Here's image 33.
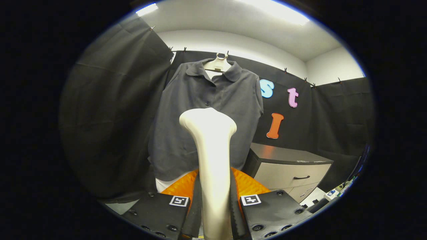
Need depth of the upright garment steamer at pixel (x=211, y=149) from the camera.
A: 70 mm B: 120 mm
B
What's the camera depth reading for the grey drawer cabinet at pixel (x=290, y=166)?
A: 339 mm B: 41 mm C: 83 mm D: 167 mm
A
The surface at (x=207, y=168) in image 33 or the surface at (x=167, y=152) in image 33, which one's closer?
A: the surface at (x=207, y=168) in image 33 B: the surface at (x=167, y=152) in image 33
A
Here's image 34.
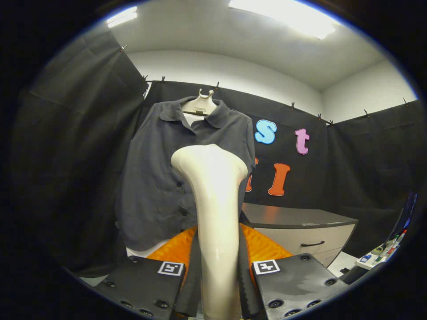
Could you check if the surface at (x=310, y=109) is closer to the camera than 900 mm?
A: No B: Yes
A
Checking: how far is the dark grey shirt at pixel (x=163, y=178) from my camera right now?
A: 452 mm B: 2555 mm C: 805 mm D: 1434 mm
A
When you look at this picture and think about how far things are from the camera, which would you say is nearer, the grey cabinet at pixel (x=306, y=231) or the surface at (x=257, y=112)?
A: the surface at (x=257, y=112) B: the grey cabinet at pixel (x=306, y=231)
B
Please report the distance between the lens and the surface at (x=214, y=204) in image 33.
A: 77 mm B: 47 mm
A
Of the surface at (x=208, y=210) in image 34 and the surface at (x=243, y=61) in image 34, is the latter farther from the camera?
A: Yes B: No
A
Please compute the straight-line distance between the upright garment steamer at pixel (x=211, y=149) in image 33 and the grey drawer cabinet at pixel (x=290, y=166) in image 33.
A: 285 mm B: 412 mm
B
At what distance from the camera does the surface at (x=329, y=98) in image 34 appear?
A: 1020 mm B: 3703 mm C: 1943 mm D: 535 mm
C
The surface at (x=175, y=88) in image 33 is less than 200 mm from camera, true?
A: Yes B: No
B
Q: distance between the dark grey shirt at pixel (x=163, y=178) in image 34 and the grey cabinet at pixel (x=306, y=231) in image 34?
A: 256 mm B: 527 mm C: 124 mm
B
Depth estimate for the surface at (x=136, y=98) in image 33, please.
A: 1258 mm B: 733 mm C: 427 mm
B
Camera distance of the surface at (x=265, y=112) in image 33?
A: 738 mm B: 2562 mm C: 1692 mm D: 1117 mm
D
